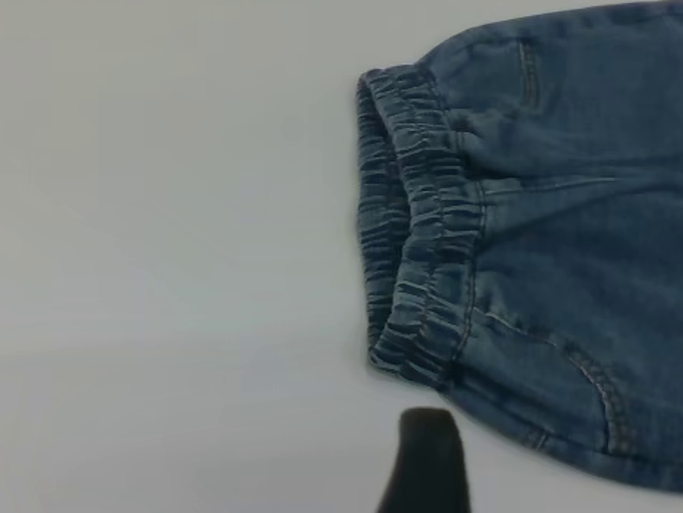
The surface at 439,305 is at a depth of 484 millimeters.
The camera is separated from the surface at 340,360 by 471 millimeters.
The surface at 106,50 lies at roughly 608 millimeters from the camera.
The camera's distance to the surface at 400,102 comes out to 564 millimeters.
